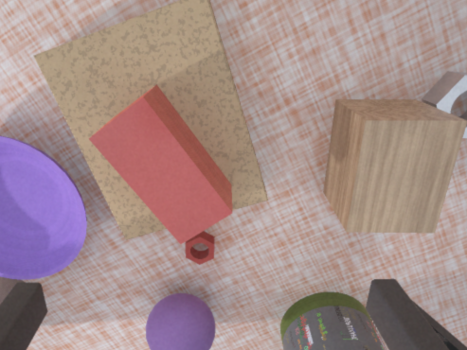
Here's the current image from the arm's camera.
(1) How much reach is still needed along the approach axis to get level with the box at x=185, y=78? Give it in cm. Number only.
Solution: 12.0
(2) How much reach is still needed along the approach axis to get level with the block at x=166, y=166? Give it in cm. Number only.
Solution: 8.5
(3) How much reach is still needed along the approach axis to get level with the ball? Give it in cm. Number only.
Solution: 10.3
(4) How much reach is still needed along the approach axis to get level with the block at x=390, y=164? Give it in cm. Number only.
Solution: 8.8
(5) How much reach is still needed along the approach axis to get level with the bowl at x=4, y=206? Give it in cm. Number only.
Solution: 14.5
(6) How much reach is still needed along the approach axis to get level with the nut at x=197, y=253? Give it in cm. Number only.
Solution: 13.9
(7) After a 8.3 centimetres push forward along its pointing axis, is the end effector still shy of the spot at pixel x=278, y=281?
Solution: Yes.
